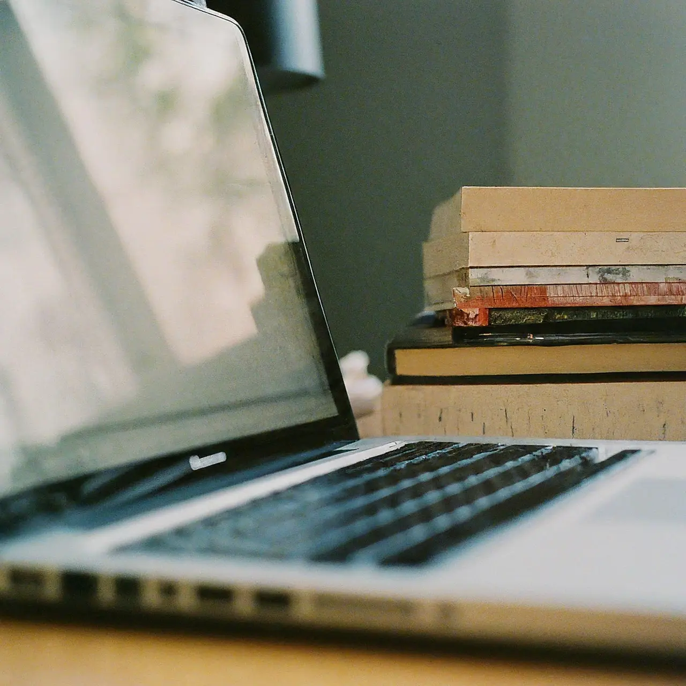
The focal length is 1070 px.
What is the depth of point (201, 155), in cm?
60.6
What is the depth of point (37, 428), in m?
0.442
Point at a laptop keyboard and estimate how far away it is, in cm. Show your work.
Location: (389, 506)
Endpoints: (128, 547), (636, 451)
Size in pixels = √((636 - 128)² + (547 - 451)²) = 517 px
Real size ≈ 20.0 cm
Depth = focal length × real size / size in pixels = 1070 × 20.0 / 517 = 41.4 cm
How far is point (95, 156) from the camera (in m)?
0.526
